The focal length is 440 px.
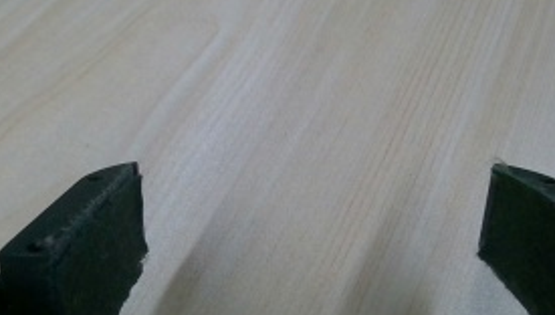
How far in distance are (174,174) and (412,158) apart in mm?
73

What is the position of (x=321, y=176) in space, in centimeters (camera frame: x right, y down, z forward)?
(1.3, 0.6, 13.3)

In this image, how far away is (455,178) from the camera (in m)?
0.134

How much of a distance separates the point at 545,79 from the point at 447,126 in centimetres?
4.4

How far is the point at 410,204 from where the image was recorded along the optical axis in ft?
0.425

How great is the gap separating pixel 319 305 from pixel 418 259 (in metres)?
0.031

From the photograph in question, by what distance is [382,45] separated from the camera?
15.8 cm

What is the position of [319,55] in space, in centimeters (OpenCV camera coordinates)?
(1.5, -3.6, 15.4)

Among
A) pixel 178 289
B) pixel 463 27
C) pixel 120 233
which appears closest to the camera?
pixel 120 233

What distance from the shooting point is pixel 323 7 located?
16.5cm

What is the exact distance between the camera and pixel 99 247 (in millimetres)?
74

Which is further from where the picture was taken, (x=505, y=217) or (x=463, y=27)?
(x=463, y=27)

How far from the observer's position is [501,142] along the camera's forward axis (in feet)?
0.462

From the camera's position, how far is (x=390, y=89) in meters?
0.148

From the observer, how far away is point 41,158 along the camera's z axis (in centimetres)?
13.2

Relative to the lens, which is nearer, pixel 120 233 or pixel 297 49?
pixel 120 233

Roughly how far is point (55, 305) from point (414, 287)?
9.0 centimetres

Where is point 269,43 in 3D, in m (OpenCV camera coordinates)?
(-0.003, -0.040, 0.156)

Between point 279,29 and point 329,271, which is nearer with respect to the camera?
point 329,271

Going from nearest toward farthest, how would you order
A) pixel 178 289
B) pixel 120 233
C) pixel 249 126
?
pixel 120 233 → pixel 178 289 → pixel 249 126

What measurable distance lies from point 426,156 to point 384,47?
0.045 m

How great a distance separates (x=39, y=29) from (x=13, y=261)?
0.400 ft

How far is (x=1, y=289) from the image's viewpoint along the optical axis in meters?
0.063
